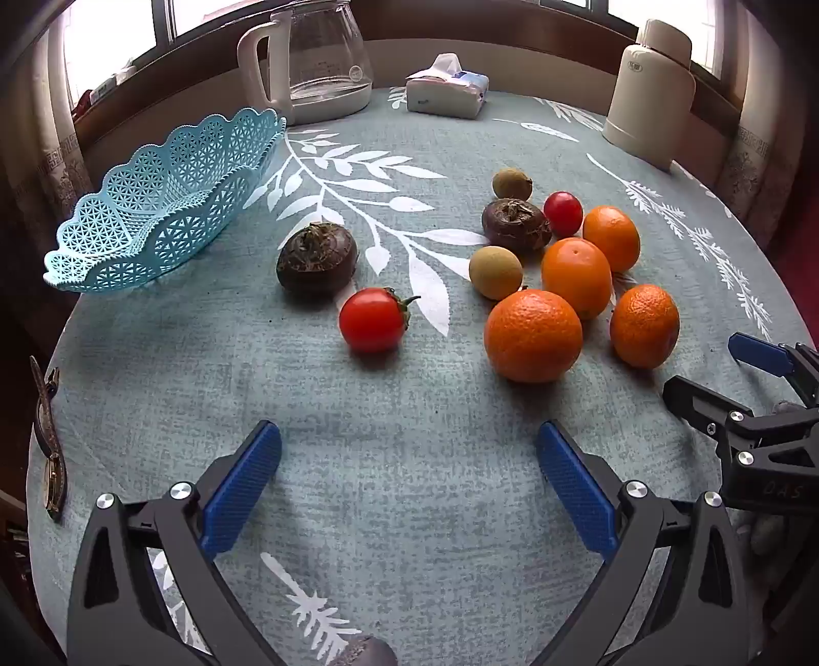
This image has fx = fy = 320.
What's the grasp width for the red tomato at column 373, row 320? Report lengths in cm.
2.7
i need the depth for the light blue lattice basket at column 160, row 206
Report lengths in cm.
21.1
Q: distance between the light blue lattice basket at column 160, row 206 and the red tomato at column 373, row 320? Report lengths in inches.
10.4
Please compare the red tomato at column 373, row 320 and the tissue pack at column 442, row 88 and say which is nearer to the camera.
red tomato
